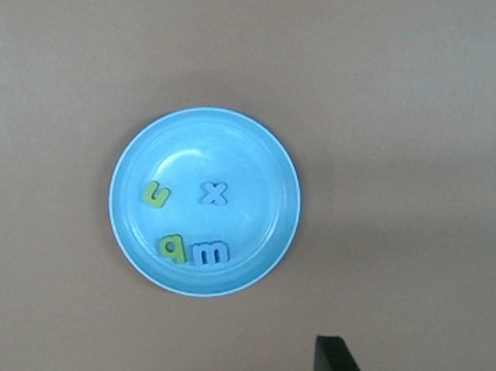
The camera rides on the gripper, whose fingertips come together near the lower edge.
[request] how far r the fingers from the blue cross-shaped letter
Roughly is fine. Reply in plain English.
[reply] The blue cross-shaped letter sits 42 cm from the gripper's fingertips.
